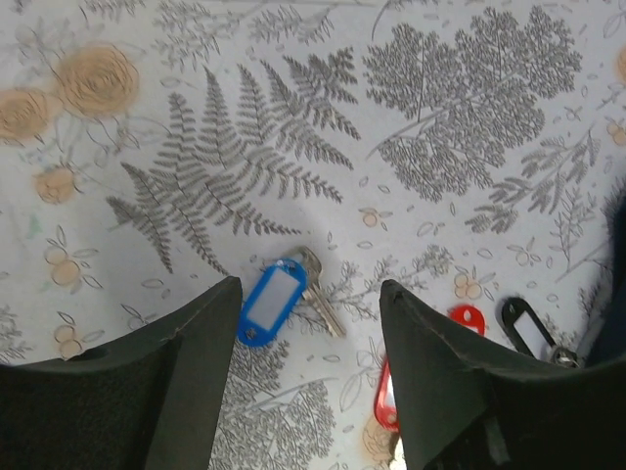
For the red tag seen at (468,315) to end up at the blue-tagged key, does it shift right or left?

left

Is the blue-tagged key narrow enough to fit in a gripper that opens to 1 centimeter?

no

